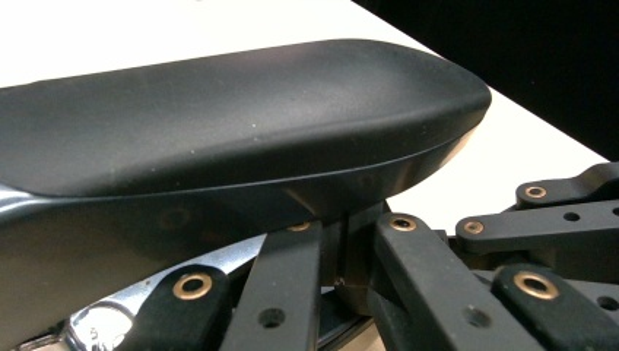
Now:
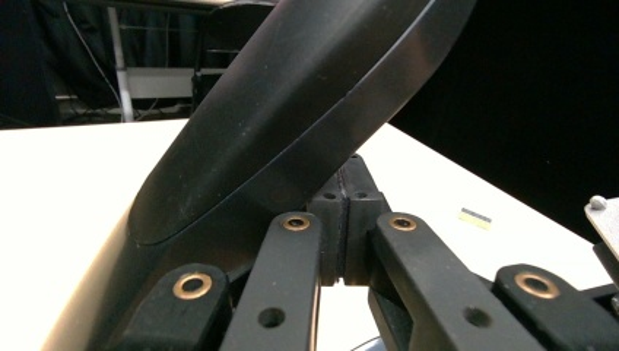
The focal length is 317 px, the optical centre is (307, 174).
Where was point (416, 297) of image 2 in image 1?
on the gripper
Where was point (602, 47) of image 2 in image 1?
out of view
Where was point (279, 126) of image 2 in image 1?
moved
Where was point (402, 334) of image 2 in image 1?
on the gripper
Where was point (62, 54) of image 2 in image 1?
out of view
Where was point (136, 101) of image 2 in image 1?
out of view
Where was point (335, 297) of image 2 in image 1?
hidden
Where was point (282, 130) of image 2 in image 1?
moved
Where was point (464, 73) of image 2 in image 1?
out of view
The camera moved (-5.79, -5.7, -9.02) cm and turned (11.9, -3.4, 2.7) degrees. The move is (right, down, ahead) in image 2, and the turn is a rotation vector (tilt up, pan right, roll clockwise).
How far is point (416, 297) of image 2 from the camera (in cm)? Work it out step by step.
Match in image 1: it moves with the camera, so can't triangulate
Depth by eye ≈ 5.5 cm
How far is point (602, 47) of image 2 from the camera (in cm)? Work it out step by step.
Match in image 1: out of view, so can't triangulate
Depth by eye ≈ 70.9 cm
